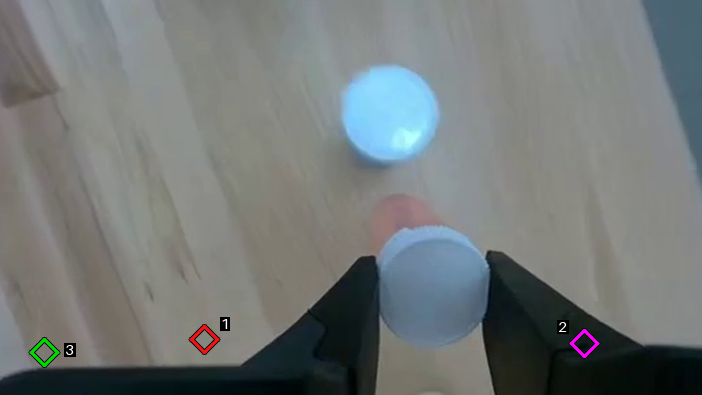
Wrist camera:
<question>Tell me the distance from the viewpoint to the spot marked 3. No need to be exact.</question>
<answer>Around 32 cm.</answer>
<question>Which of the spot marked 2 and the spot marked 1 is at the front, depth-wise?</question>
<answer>The spot marked 2.</answer>
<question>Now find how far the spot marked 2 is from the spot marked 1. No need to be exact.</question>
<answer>Around 31 cm.</answer>
